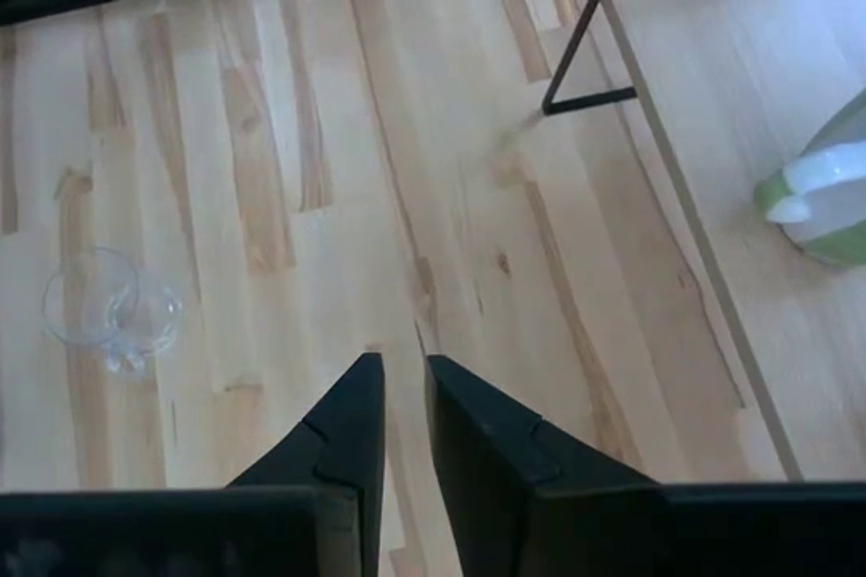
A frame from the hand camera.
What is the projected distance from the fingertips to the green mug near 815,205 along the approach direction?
15.3 centimeters.
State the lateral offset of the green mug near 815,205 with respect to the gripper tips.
Right 20.8 centimeters.
